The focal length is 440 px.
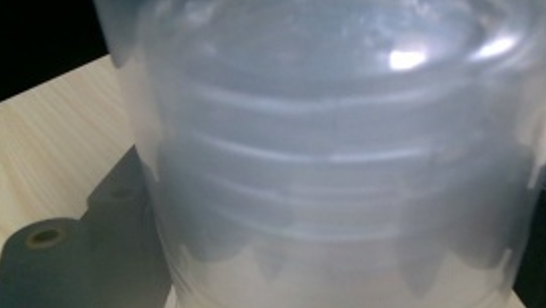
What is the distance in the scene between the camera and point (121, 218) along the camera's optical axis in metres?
0.074

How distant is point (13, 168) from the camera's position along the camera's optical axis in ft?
1.067

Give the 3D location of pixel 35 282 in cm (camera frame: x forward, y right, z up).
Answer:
(5.8, -3.0, -1.6)

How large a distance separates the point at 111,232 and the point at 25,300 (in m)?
0.019

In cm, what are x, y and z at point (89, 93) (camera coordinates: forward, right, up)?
(39.3, -16.3, 5.4)

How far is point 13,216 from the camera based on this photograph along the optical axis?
0.945 ft

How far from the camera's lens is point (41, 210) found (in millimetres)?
289

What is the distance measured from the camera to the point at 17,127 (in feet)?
1.197

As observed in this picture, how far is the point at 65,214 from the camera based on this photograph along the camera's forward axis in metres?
0.284

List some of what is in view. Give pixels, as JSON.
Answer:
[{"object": "outer cup", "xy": [337, 129]}]

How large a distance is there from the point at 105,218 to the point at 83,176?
0.259 m

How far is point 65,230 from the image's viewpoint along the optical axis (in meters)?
0.067

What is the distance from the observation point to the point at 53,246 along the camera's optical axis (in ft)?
0.210
